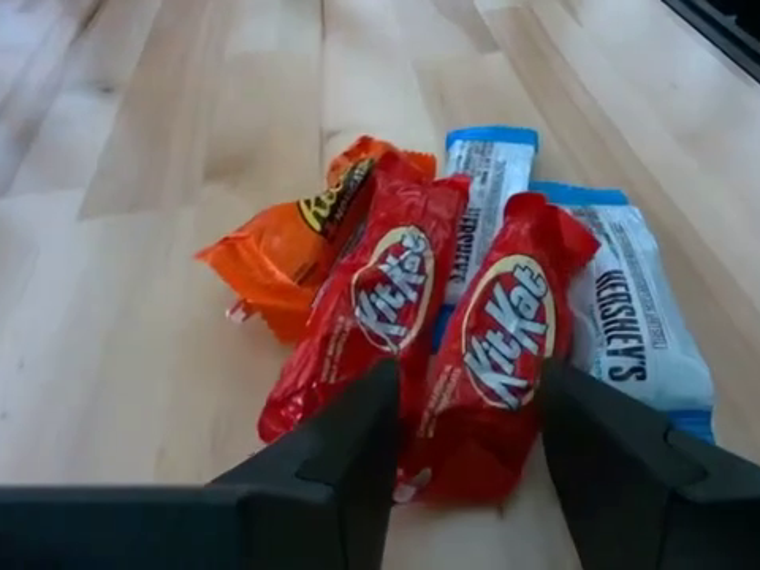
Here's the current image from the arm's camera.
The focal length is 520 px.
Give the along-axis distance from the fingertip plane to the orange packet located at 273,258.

The forward offset of the orange packet located at 273,258 from the gripper's fingertips along the gripper's axis is 3.3 cm.

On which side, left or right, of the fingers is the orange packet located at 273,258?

For alignment with the orange packet located at 273,258, the direction of travel is left.

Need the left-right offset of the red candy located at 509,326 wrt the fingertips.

The left/right gap between the gripper fingers and the red candy located at 509,326 measures 0.8 cm right.

